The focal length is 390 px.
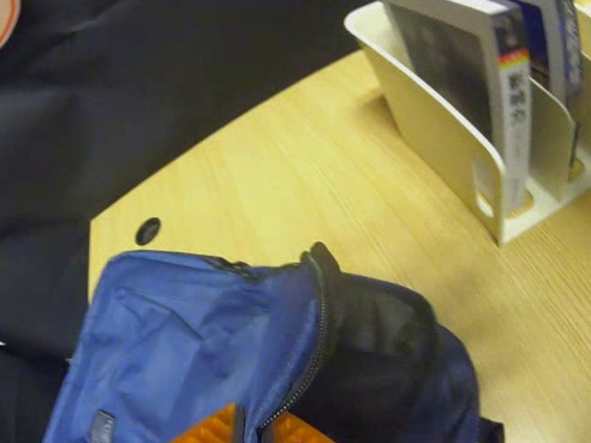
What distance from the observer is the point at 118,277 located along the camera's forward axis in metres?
0.397

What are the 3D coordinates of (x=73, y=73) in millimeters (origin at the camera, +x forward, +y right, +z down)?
(451, -308, -253)

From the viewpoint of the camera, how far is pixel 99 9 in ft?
1.277

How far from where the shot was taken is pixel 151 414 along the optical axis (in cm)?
28.8

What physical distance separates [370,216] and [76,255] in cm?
61.1

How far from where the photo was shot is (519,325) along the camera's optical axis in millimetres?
312

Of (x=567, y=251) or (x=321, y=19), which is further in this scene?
(x=321, y=19)

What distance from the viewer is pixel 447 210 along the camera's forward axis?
16.60 inches

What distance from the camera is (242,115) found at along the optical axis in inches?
26.76

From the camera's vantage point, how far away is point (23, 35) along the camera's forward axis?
0.362 meters

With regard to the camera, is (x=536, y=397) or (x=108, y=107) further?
(x=108, y=107)

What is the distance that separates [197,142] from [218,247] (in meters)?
0.258

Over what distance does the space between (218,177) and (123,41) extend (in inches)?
11.47

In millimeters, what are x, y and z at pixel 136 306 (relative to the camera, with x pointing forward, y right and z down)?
(371, -167, 102)

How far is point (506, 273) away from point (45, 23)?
0.646 meters

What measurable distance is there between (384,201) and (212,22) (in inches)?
14.54

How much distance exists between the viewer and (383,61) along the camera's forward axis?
37.7 cm

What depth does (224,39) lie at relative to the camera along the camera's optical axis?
19.93 inches

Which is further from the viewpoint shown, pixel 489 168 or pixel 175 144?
pixel 175 144

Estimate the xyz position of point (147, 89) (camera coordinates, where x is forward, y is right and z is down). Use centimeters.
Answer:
(53.5, -22.3, -23.9)

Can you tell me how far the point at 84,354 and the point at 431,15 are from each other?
516 mm
